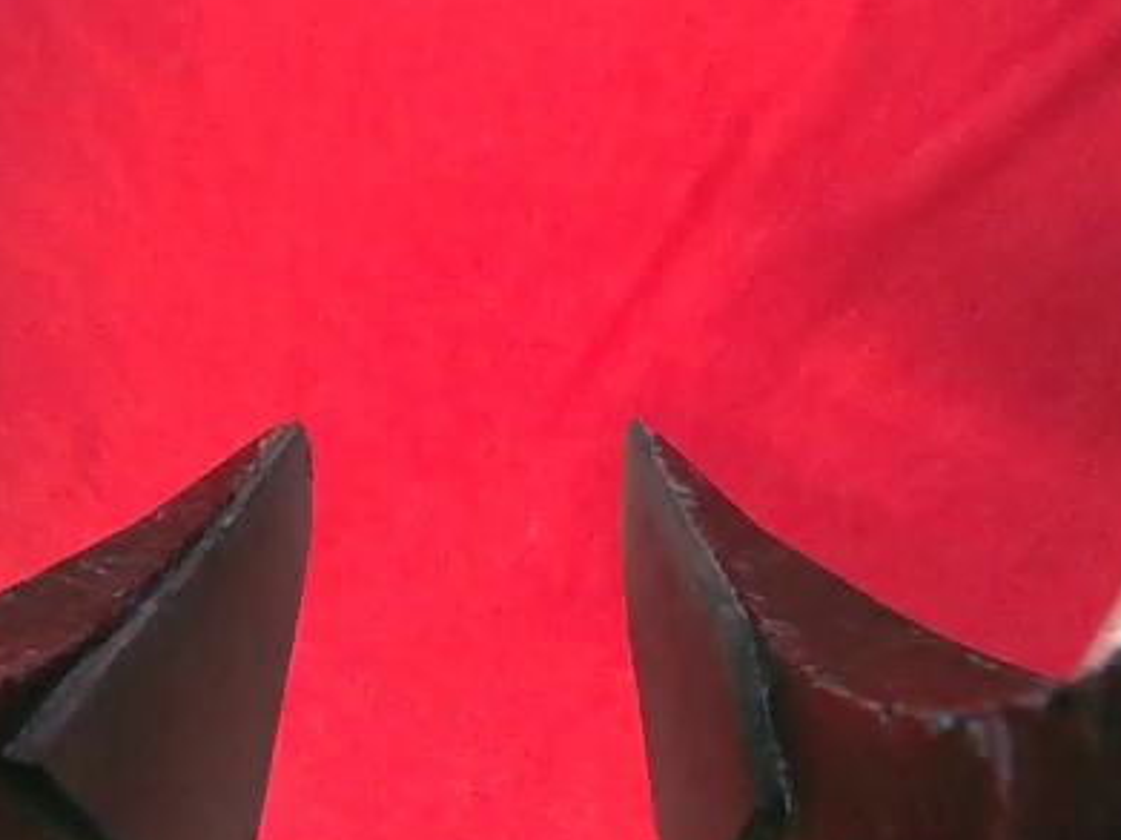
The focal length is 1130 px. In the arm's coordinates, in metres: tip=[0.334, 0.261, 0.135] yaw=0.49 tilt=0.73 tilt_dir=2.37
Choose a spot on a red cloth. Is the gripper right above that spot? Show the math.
Red cloth: at (832, 55)
Spot straight below the gripper: (619, 302)
Error right in the image ≈ 0.045 m
Error up in the image ≈ 0.054 m
Image right, in the arm's axes = (cos(yaw), sin(yaw)) = (cos(0.49), sin(0.49)) = (0.882, 0.471)
Image up, in the arm's axes = (-sin(yaw), cos(yaw)) = (-0.471, 0.882)
Move = error right × image right + error up × image up = 0.045 × (0.882, 0.471) + 0.054 × (-0.471, 0.882) = (0.014, 0.069) m
New position = tip + move = (0.334, 0.261) + (0.014, 0.069) = (0.348, 0.330) m
Distance to move = √(0.014² + 0.069²) = 0.070 m
Lined up (within 0.02 m)? 0.070 ≥ 0.02, so no
